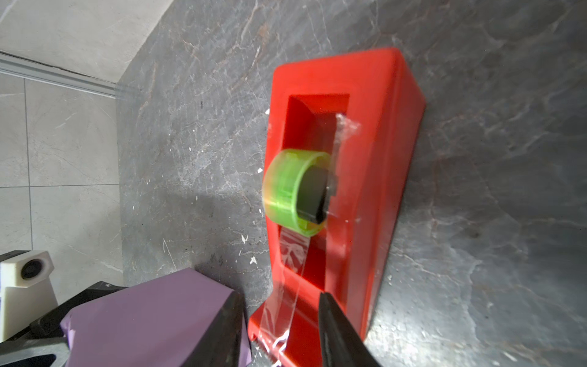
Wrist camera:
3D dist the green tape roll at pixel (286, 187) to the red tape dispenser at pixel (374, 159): 36 millimeters.
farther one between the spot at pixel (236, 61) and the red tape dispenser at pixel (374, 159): The spot at pixel (236, 61).
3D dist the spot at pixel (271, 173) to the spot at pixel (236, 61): 185 millimeters.
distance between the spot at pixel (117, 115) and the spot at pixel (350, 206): 750 millimeters.
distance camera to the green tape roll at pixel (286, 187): 87 millimeters.
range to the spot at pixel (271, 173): 94 millimeters.
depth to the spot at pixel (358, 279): 99 millimeters.
